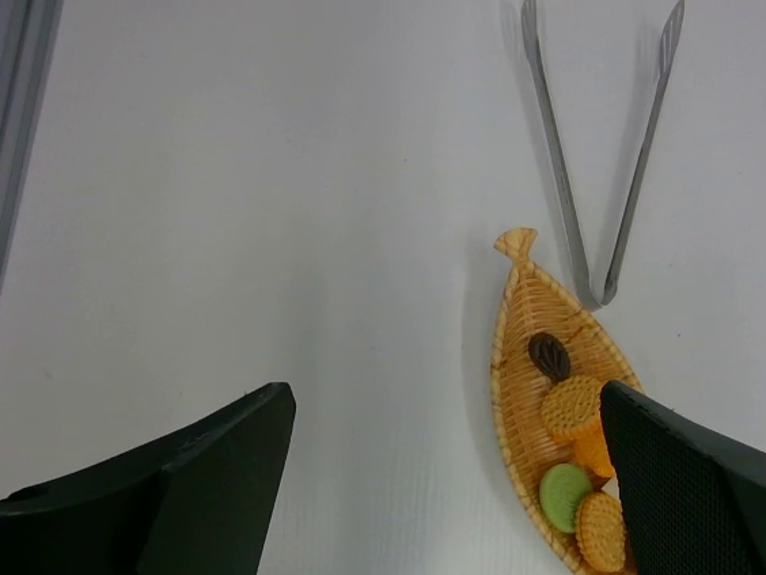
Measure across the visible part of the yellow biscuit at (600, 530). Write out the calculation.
Physical size ≈ 4.7 cm
Endpoints: (600, 492), (600, 571)
Apparent size = 571 − 492 = 79 px
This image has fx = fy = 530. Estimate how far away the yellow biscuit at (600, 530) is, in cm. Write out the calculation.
Depth = focal length × physical size ÷ apparent size = 530 × 4.7 ÷ 79 = 31.5 cm
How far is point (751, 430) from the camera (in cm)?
38.9
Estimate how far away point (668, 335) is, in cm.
40.2
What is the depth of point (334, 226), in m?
0.407
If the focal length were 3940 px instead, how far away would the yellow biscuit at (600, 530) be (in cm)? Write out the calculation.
Depth = focal length × physical size ÷ apparent size = 3940 × 4.7 ÷ 79 = 234.4 cm
